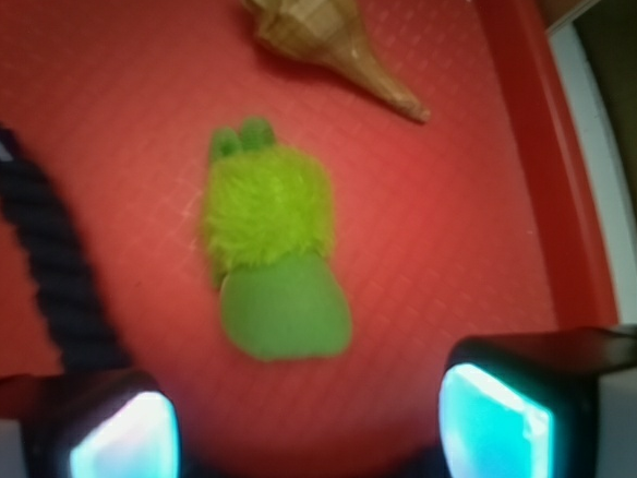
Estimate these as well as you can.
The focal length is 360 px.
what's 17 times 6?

102

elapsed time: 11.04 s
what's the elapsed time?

11.04 s

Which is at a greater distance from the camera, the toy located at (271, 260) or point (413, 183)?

point (413, 183)

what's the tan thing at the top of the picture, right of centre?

It looks like a pointed spiral seashell.

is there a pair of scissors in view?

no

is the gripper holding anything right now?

no, nothing

